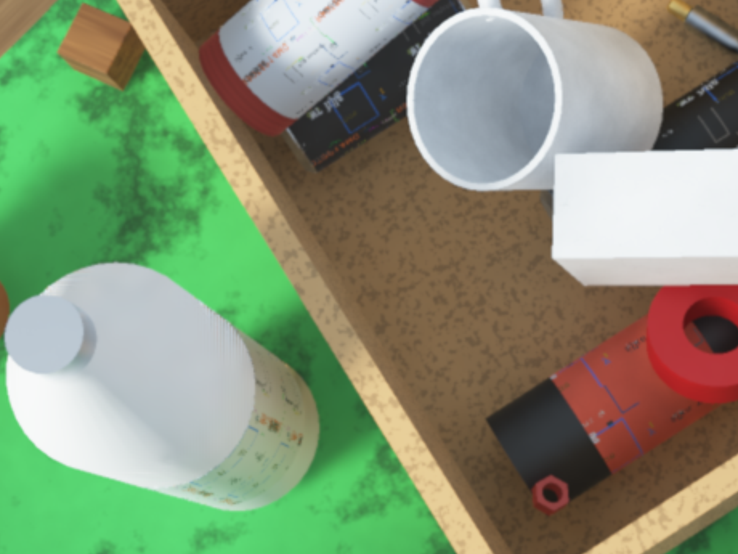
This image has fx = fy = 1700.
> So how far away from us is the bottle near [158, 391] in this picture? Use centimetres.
68.7 centimeters.
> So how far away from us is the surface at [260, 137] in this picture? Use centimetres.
97.2 centimeters.
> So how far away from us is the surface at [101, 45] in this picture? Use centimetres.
96.6 centimeters.
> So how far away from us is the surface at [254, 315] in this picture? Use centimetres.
95.4 centimeters.
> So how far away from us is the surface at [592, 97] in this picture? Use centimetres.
79.2 centimeters.
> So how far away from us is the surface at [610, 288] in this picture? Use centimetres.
92.2 centimeters.
